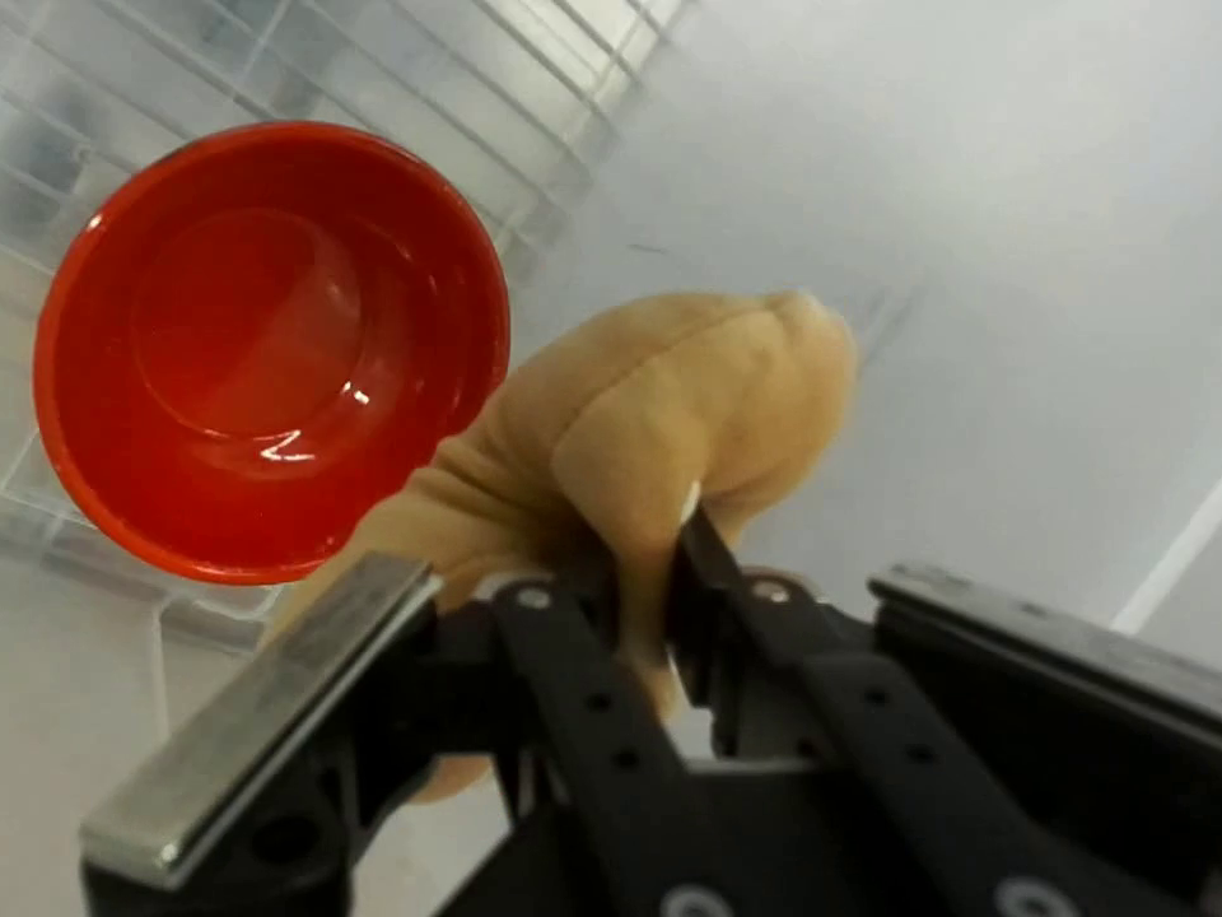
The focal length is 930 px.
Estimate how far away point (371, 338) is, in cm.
35.3
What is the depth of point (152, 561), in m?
0.322
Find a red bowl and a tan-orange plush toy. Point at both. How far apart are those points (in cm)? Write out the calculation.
Red bowl: pixel (276, 335), depth ≈ 34.1 cm
Tan-orange plush toy: pixel (672, 412), depth ≈ 15.3 cm
Difference in the image plane ≈ 11.3 cm
Depth difference = 34.1 − 15.3 = 18.8 cm
Distance = √(difference in the image plane² + depth difference²) = √(11.3² + 18.8²) = 21.9 cm
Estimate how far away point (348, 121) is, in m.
0.338
